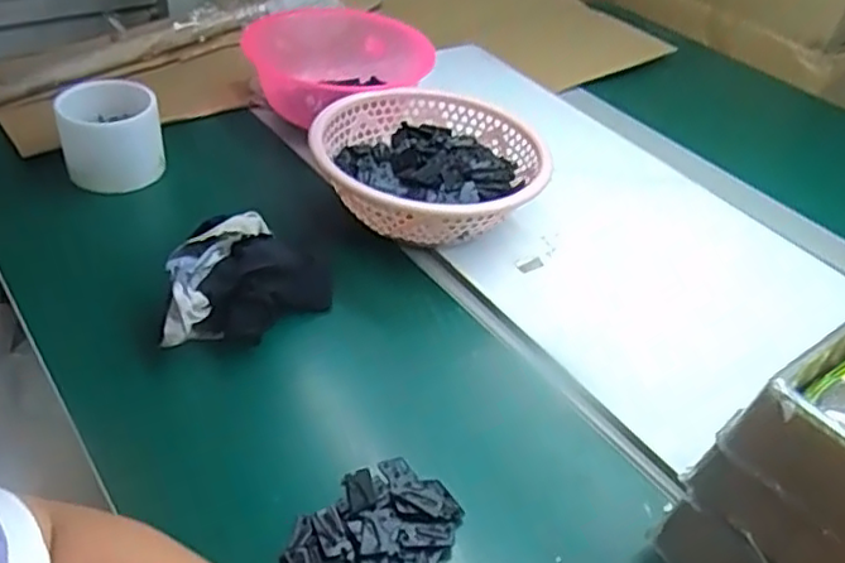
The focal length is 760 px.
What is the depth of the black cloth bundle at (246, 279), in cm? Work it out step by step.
Edges: (169, 278), (330, 278)
Real span ≈ 12.5 cm
Span in pixels = 330 - 169 = 161 px
Distance = focal length * real span / span in pixels = 760 * 12.5 / 161 = 59.0 cm
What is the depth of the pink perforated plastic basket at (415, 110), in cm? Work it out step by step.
Edges: (308, 129), (547, 183)
Real span ≈ 22.1 cm
Span in pixels = sqrt((547 - 308)^2 + (183 - 129)^2) = 245 px
Distance = focal length * real span / span in pixels = 760 * 22.1 / 245 = 68.6 cm
